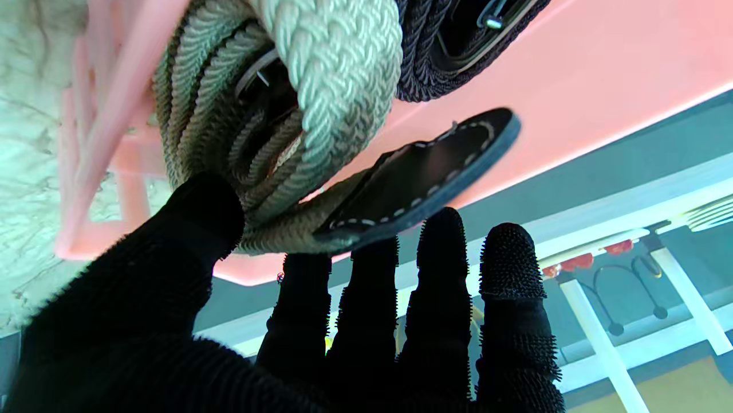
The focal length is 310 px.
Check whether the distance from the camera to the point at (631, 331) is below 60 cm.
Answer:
Yes.
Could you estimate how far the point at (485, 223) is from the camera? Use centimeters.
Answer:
I'd say 42.5 cm.
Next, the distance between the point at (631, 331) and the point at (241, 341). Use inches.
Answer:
About 19.2 in apart.
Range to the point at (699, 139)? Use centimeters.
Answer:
Its depth is about 42.9 cm.
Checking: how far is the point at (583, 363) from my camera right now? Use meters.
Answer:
Roughly 0.367 m from the viewpoint.
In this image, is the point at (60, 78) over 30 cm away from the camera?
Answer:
No.
